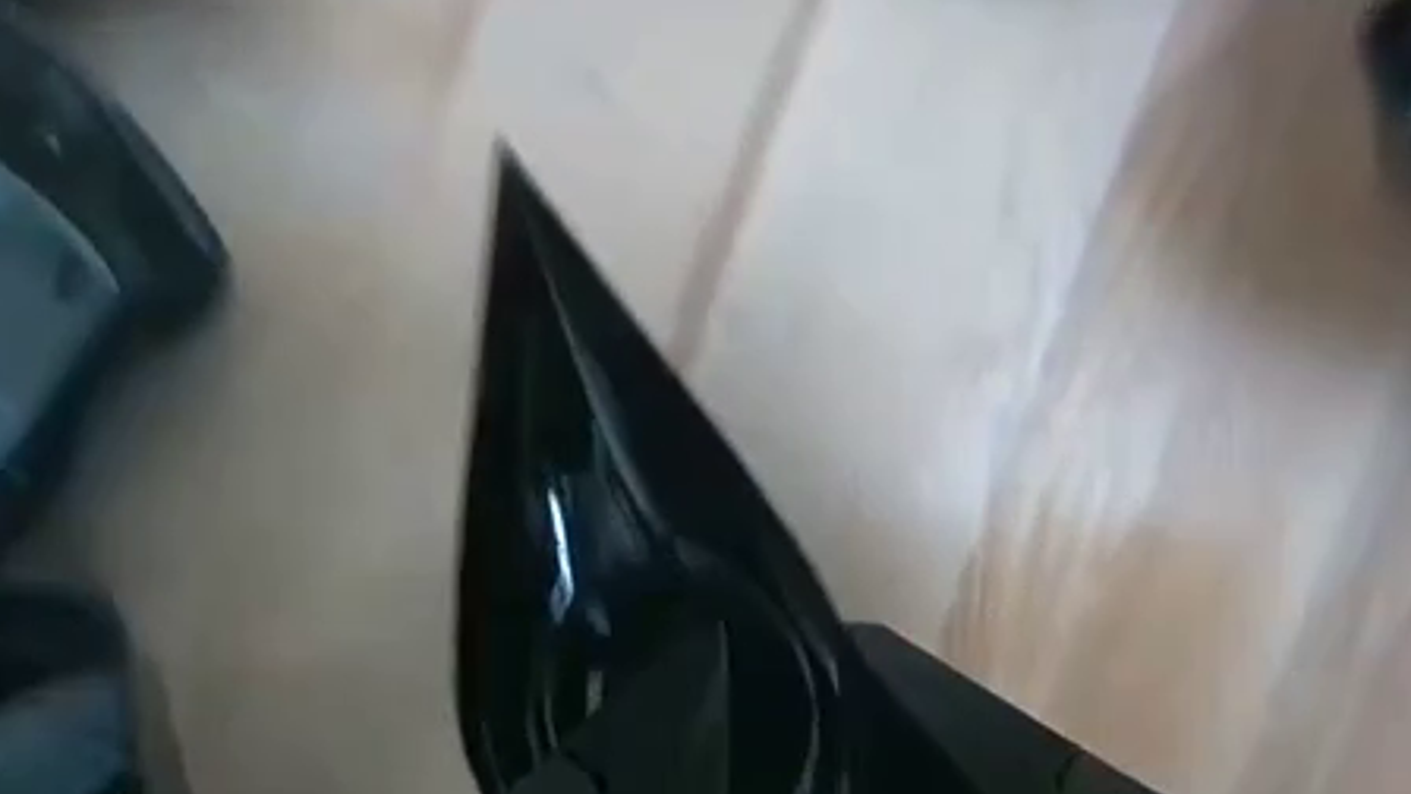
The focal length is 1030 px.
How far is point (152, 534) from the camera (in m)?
0.140
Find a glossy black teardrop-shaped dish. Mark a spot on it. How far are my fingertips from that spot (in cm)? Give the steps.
Where the fingertips would meet: pixel (785, 657), depth ≈ 10.9 cm
Glossy black teardrop-shaped dish: pixel (628, 540), depth ≈ 12.3 cm
Forward = object depth − fingertip depth = 12.3 − 10.9 = 1.4 cm
Right of the fingertips ≈ -1.7 cm
Down from the fingertips ≈ -1.2 cm
Total distance = √(forward² + right² + down²) = √(1.4² + (-1.7)² + (-1.2)²) = 2.5 cm
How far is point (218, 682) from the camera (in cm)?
14.0
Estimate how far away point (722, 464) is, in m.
0.126
